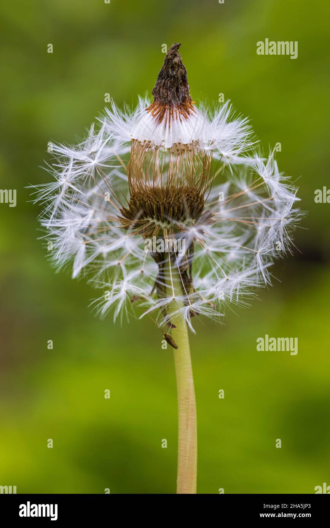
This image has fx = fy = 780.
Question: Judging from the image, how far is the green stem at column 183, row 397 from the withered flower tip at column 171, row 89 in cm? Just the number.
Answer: 5.3

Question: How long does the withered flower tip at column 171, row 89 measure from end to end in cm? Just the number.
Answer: 1.4

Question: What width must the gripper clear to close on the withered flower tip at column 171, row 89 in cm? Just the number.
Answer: 0.6

